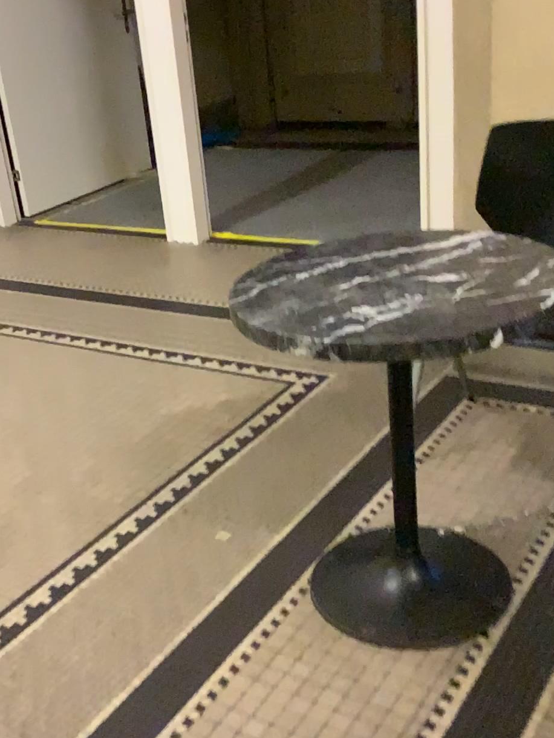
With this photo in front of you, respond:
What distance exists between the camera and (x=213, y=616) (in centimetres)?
207

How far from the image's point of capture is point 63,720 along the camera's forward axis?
181 centimetres

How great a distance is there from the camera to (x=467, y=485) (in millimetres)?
2459

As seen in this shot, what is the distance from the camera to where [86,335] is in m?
3.68

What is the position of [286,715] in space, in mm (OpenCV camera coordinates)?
(17, 647, 1785)

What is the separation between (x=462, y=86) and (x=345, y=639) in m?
1.85

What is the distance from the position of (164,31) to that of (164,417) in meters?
2.33

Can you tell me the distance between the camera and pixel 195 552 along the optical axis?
2301 millimetres

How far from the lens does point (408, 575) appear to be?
83.3 inches

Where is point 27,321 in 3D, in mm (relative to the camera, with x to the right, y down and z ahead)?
(-1021, -193, 3896)

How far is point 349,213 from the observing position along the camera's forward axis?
192 inches

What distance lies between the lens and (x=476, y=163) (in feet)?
10.2

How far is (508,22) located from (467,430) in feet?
3.77

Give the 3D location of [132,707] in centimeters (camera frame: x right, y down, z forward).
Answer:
(-28, 65, 183)

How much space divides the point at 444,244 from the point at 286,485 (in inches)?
35.0

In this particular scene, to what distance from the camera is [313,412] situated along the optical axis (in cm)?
290
